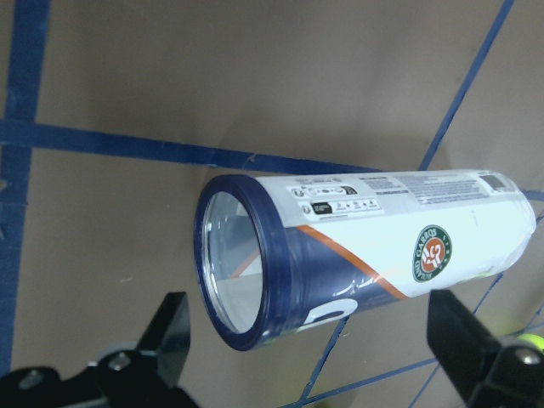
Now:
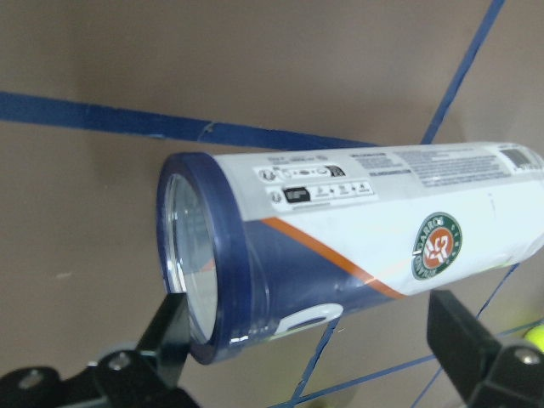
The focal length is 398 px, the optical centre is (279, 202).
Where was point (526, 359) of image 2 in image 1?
on the gripper
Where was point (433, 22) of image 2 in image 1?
[430, 72]
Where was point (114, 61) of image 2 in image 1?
[186, 108]
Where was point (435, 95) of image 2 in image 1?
[430, 130]
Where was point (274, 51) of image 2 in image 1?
[306, 98]
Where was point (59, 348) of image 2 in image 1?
[113, 344]
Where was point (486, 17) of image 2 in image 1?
[472, 67]
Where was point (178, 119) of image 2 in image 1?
[229, 152]
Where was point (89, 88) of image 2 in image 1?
[165, 129]
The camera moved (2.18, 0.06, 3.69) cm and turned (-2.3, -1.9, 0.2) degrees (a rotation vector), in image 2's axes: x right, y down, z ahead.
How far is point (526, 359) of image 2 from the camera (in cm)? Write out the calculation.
In image 1: it moves with the camera, so can't triangulate
Depth ~ 9.5 cm
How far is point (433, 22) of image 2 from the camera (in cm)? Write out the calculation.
In image 1: (430, 72)
Lens distortion: small
With the camera's turn undone = (430, 72) rotated by (2.3, 1.9, -0.2) degrees = (447, 52)
Parallax in y = 52 - 22 = 30 px
Pixels from centre = 52 - 202 = -150 px
Depth = (focal length * move down - pixels from centre * move ahead) / parallax = (398 * 0.06 - (-150) * 3.69) / 30 = (23.88 - (-553.5)) / 30 = 577.38 / 30 = 19.2 cm
